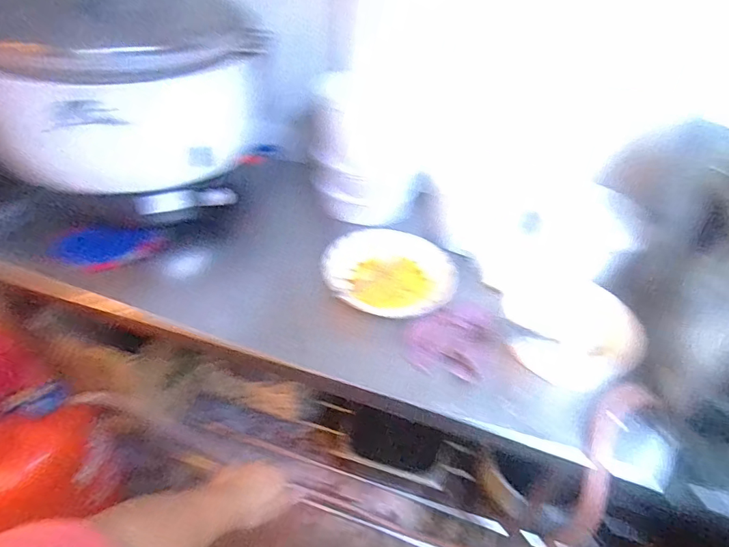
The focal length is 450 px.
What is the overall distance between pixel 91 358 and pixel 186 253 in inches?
12.83

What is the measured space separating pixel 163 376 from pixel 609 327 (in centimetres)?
101.7

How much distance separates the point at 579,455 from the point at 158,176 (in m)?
0.860

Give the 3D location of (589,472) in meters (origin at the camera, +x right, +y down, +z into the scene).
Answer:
(0.321, 0.282, 0.618)

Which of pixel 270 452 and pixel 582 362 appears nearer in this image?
pixel 582 362

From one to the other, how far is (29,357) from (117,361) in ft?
0.529

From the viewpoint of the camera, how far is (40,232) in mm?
873

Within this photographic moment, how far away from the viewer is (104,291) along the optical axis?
90.9cm

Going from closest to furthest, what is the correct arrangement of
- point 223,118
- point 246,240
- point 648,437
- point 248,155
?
1. point 648,437
2. point 223,118
3. point 248,155
4. point 246,240

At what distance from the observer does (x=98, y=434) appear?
3.338 ft

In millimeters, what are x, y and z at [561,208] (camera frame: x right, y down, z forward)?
(421, -137, 929)

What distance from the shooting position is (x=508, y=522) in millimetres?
947

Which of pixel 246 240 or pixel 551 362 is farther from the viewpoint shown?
pixel 246 240

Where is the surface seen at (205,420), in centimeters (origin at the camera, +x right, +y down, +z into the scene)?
(-42.1, 39.2, 122.1)

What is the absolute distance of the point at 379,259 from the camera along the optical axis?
34.97 inches

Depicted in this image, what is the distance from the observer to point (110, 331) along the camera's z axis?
105.8 centimetres

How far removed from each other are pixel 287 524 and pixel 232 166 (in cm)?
91.7

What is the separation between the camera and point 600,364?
70.2 centimetres

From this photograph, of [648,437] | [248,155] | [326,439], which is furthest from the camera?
[326,439]

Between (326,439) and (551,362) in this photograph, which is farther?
(326,439)

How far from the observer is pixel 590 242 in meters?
0.877

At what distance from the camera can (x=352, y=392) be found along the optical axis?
3.984 ft

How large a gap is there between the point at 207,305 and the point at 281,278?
0.190 meters
